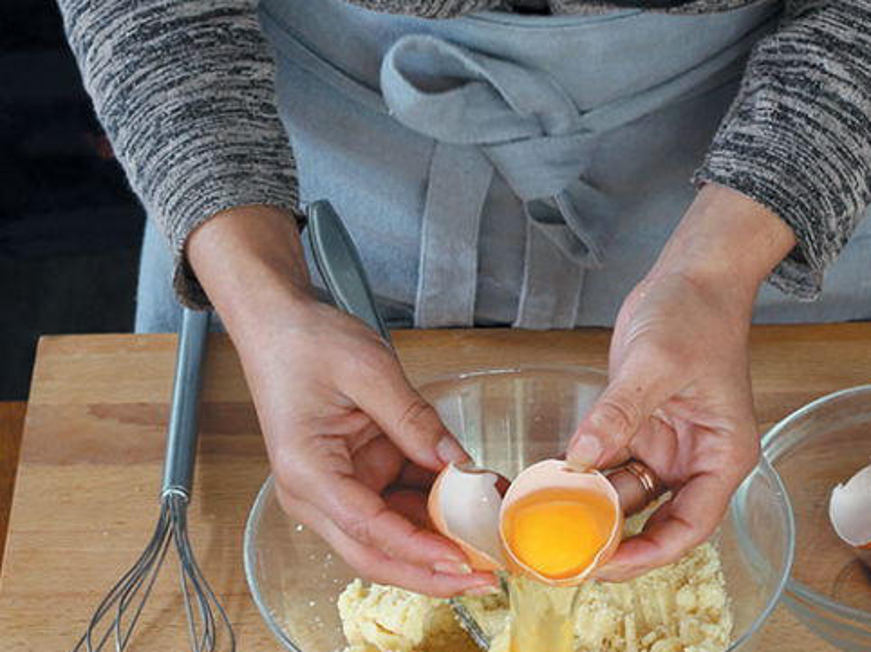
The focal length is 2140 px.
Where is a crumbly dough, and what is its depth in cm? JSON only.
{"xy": [602, 651], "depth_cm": 85.1}
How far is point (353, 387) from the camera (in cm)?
83.4
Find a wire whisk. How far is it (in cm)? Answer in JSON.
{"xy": [129, 598], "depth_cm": 89.4}
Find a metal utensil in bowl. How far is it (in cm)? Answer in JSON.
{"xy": [364, 309], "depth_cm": 89.9}
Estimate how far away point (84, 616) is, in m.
0.894
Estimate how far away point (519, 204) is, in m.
1.028
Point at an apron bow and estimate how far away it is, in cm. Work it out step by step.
Pixel: (519, 154)
Edge pixels: (440, 38), (552, 324)
Size in the image = √((552 − 440)² + (324 − 38)²) = 307 px
Real size ≈ 14.4 cm
Distance from the camera = focal length × real size ÷ size in the image = 2140 × 14.4 ÷ 307 = 100.4 cm
